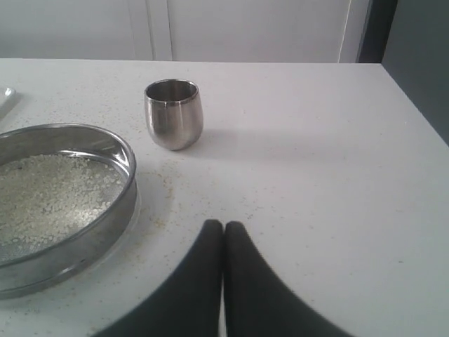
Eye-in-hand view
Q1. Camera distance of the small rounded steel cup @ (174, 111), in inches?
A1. roughly 16.2 in

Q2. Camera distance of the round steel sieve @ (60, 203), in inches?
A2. roughly 14.9 in

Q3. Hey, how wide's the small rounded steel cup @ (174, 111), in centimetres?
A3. roughly 7.1 cm

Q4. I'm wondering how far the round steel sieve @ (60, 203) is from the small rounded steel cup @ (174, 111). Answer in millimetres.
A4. roughly 161 mm

